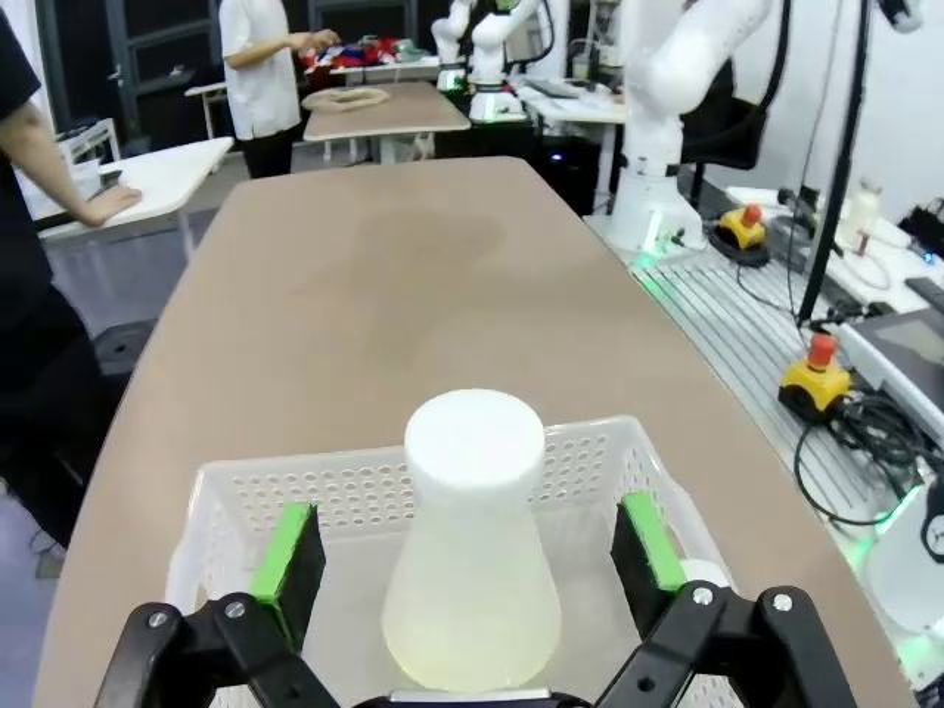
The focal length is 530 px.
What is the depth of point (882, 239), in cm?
108.0
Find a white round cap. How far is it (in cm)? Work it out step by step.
Location: (474, 446)
Opposite edges: (404, 444), (543, 444)
Apparent size = 543 - 404 = 139 px
Actual size: about 4.6 cm
Distance = focal length * actual size / apparent size = 530 * 4.6 / 139 = 17.5 cm
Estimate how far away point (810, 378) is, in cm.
61.2
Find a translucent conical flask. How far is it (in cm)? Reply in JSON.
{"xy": [474, 605], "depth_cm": 19.2}
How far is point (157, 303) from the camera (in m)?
2.389
